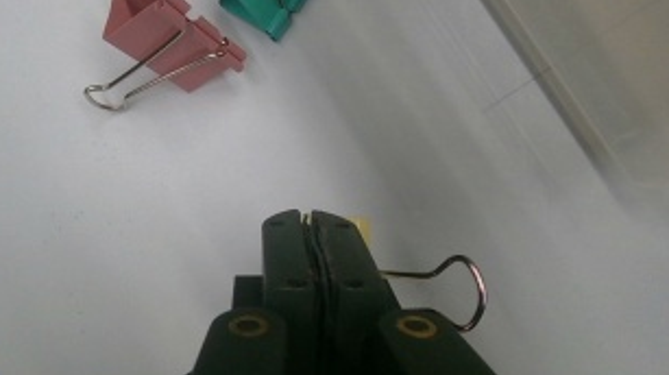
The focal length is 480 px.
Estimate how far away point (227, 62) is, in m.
0.166
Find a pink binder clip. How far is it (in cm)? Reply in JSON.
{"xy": [173, 44], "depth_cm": 15.5}
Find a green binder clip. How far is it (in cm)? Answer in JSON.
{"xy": [262, 1], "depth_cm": 17.0}
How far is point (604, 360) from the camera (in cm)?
16.9
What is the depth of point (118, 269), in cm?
18.0
